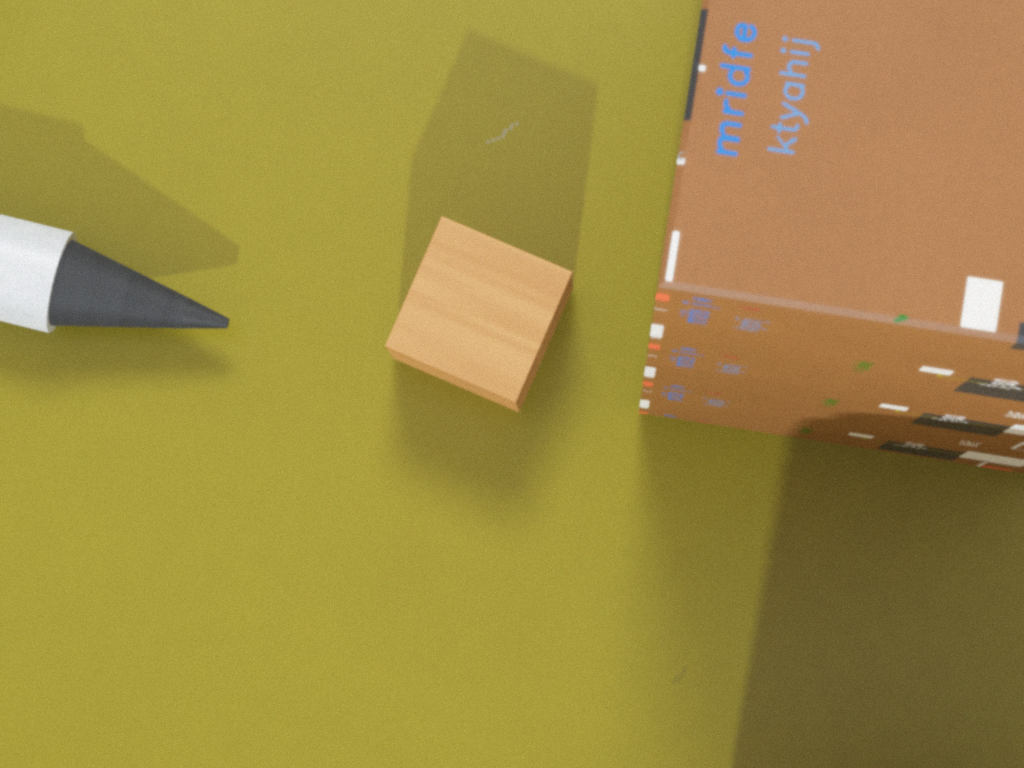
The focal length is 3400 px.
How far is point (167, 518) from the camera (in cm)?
58.2
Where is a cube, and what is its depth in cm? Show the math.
Position in the image: (480, 314)
Edges: (412, 284), (548, 343)
Apparent span = √((548 − 412)² + (343 − 284)²) = 148 px
Real span ≈ 2.4 cm
Depth = focal length × real span / apparent span = 3400 × 2.4 / 148 = 55.1 cm
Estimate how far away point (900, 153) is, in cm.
38.4
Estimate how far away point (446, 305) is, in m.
0.560
